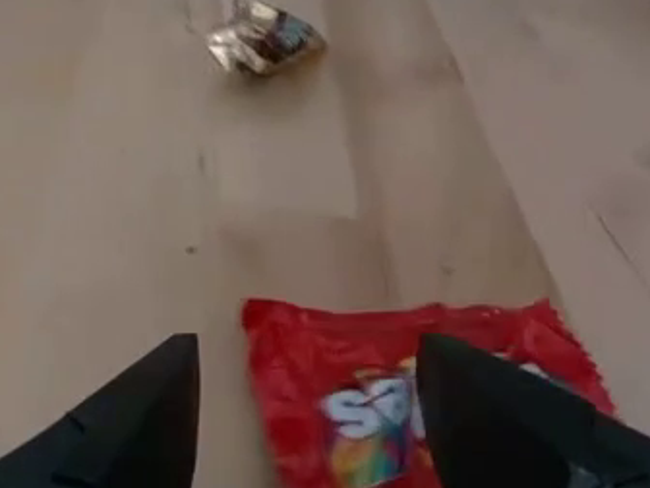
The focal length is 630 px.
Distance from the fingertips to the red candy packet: 24 millimeters.
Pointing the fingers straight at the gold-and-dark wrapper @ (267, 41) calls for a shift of 3 millimeters left and 50 millimeters up.
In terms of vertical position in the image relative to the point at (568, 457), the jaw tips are further up.
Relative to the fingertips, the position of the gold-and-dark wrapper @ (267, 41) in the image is higher.
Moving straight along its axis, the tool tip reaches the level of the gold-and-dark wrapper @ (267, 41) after 127 millimeters.
